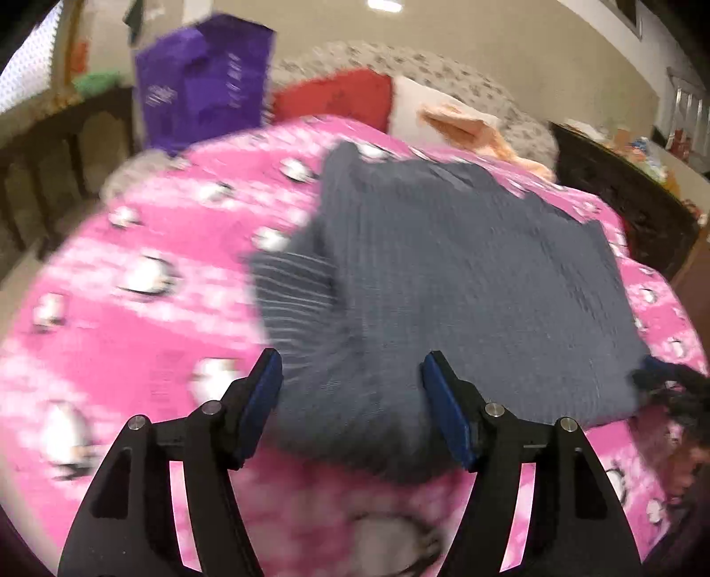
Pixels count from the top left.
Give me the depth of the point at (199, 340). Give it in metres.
0.153 metres.
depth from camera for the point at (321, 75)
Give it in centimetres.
75.9 centimetres.
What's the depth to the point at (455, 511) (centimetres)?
10.3 centimetres.
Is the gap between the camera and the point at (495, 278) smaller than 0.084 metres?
No.
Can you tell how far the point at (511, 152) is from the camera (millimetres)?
667 millimetres.
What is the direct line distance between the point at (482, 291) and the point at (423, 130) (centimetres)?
72.7 centimetres.
